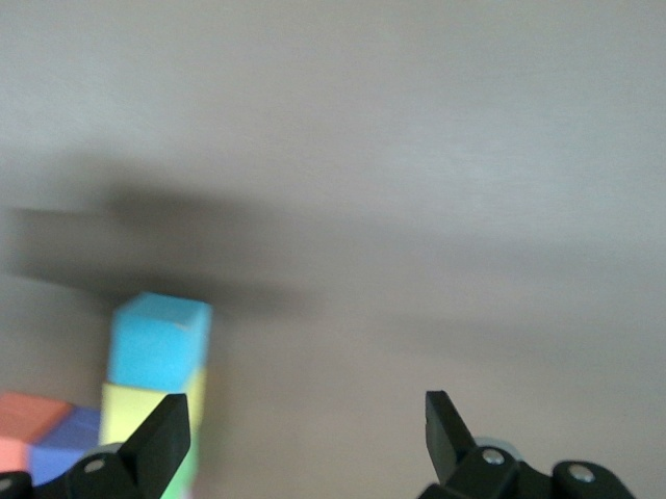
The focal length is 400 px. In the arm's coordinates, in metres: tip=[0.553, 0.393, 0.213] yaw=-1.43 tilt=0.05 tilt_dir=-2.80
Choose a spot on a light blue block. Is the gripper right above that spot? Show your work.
Light blue block: pixel (158, 330)
Going straight down, the gripper lands at: (319, 276)
Gap right in the image: about -0.128 m
Gap up in the image: about -0.027 m
Image right, in the arm's axes = (cos(yaw), sin(yaw)) = (cos(-1.43), sin(-1.43)) = (0.140, -0.990)
Image up, in the arm's axes = (-sin(yaw), cos(yaw)) = (0.990, 0.140)
Move = gap right * image right + gap up * image up = -0.128 * (0.140, -0.990) + (-0.027) * (0.990, 0.140) = (-0.045, 0.123) m
Goal = tip + move = (0.553, 0.393) + (-0.045, 0.123) = (0.508, 0.516) m
Distance to move = sqrt((-0.045)^2 + 0.123^2) = 0.131 m
Lined up (within 0.02 m)? 0.131 >= 0.02, so no
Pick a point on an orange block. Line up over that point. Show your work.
Orange block: pixel (28, 416)
Going straight down, the gripper lands at: (319, 276)
Gap right in the image: about -0.271 m
Gap up in the image: about -0.122 m
Image right, in the arm's axes = (cos(yaw), sin(yaw)) = (cos(-1.43), sin(-1.43)) = (0.140, -0.990)
Image up, in the arm's axes = (-sin(yaw), cos(yaw)) = (0.990, 0.140)
Move = gap right * image right + gap up * image up = -0.271 * (0.140, -0.990) + (-0.122) * (0.990, 0.140) = (-0.159, 0.251) m
Goal = tip + move = (0.553, 0.393) + (-0.159, 0.251) = (0.394, 0.644) m
Distance to move = sqrt((-0.159)^2 + 0.251^2) = 0.297 m
Already lined up (within 0.02 m)? 0.297 >= 0.02, so no
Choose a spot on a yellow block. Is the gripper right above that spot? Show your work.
Yellow block: pixel (128, 405)
Going straight down, the gripper lands at: (319, 276)
Gap right in the image: about -0.157 m
Gap up in the image: about -0.092 m
Image right, in the arm's axes = (cos(yaw), sin(yaw)) = (cos(-1.43), sin(-1.43)) = (0.140, -0.990)
Image up, in the arm's axes = (-sin(yaw), cos(yaw)) = (0.990, 0.140)
Move = gap right * image right + gap up * image up = -0.157 * (0.140, -0.990) + (-0.092) * (0.990, 0.140) = (-0.113, 0.143) m
Goal = tip + move = (0.553, 0.393) + (-0.113, 0.143) = (0.440, 0.536) m
Distance to move = sqrt((-0.113)^2 + 0.143^2) = 0.182 m
Lined up (within 0.02 m)? 0.182 >= 0.02, so no
